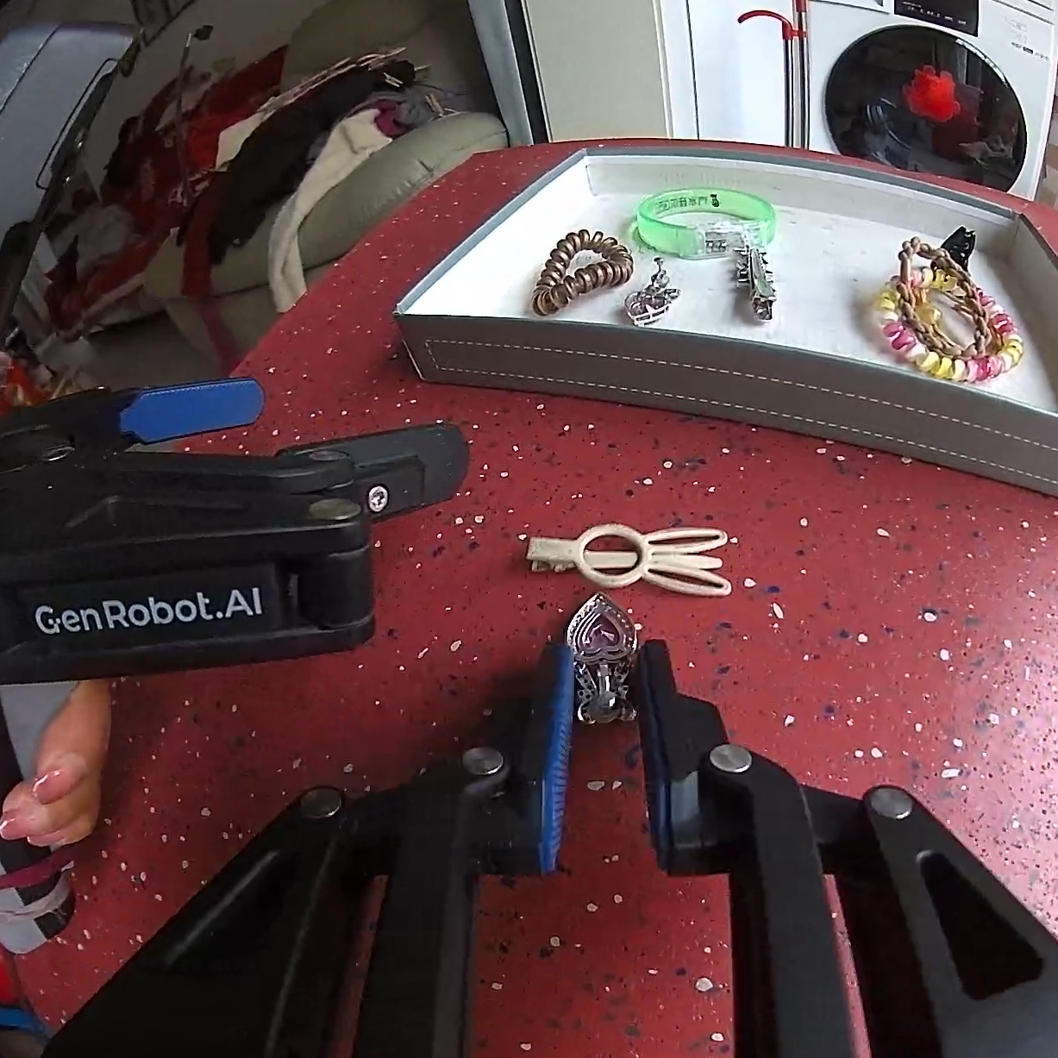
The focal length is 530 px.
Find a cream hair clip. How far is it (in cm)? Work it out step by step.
Location: (633, 559)
Edges: (527, 554), (721, 563)
Size in pixels = √((721 − 527)² + (563 − 554)²) = 194 px
Real size ≈ 5.4 cm
Depth = focal length × real size ÷ size in pixels = 530 × 5.4 ÷ 194 = 14.8 cm
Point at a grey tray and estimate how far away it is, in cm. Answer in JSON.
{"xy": [788, 421], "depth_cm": 16.0}
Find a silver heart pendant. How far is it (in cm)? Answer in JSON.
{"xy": [603, 654], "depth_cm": 12.7}
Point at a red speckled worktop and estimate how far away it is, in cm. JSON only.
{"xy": [917, 671], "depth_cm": 11.6}
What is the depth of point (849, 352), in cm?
18.1
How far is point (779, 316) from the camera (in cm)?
19.8
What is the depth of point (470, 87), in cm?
93.0
